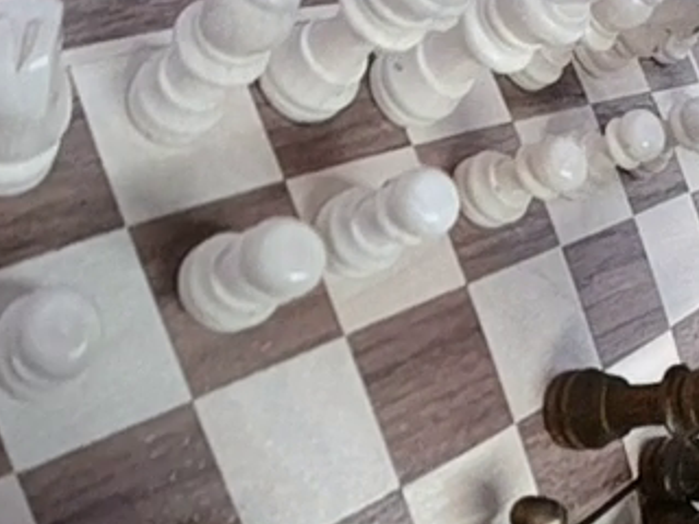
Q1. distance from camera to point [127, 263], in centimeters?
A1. approx. 11.6cm

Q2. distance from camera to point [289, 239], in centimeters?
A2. approx. 10.1cm

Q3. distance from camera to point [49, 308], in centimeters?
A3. approx. 8.2cm

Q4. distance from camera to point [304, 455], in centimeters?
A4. approx. 12.4cm

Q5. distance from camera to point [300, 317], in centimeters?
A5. approx. 12.9cm

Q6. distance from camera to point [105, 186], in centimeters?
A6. approx. 11.7cm

